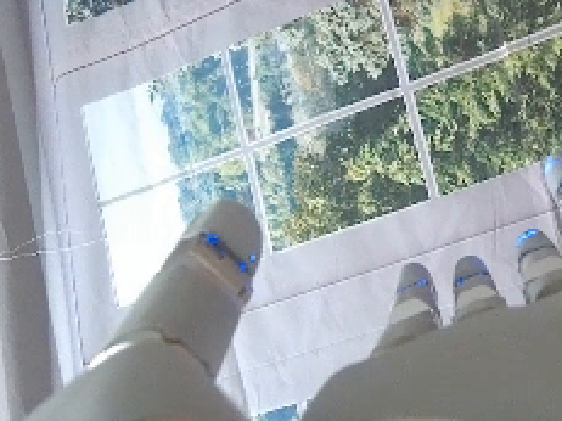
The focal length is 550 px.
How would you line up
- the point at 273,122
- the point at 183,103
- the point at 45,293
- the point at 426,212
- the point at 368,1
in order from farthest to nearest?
the point at 45,293
the point at 183,103
the point at 273,122
the point at 368,1
the point at 426,212

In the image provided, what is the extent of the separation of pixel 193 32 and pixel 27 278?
0.331 meters

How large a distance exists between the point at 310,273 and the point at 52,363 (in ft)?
1.107

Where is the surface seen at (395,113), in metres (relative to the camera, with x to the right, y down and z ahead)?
(0.123, -0.097, 0.580)

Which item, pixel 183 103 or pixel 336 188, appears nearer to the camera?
pixel 336 188

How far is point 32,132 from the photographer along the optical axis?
80.6 centimetres

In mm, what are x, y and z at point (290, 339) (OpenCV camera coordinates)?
(17, 128, 624)

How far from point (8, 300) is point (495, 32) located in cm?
63.0

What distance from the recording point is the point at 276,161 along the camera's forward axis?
0.646 metres

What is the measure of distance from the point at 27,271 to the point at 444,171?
20.06 inches

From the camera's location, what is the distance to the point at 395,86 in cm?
58.2

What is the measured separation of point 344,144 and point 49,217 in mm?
382

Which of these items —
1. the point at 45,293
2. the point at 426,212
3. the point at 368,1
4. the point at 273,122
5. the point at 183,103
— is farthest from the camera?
the point at 45,293

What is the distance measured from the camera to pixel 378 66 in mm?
592

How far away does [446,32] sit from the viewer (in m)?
0.556

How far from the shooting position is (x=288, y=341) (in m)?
0.625

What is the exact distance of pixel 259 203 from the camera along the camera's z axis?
652 millimetres

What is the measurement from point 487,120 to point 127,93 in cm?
44.1

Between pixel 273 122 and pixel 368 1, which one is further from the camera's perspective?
pixel 273 122

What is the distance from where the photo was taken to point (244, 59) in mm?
673

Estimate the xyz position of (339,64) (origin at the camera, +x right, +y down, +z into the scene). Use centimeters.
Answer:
(6.7, -15.0, 61.5)

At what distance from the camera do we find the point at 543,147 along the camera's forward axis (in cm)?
50.2

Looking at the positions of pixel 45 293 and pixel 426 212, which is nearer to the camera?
pixel 426 212
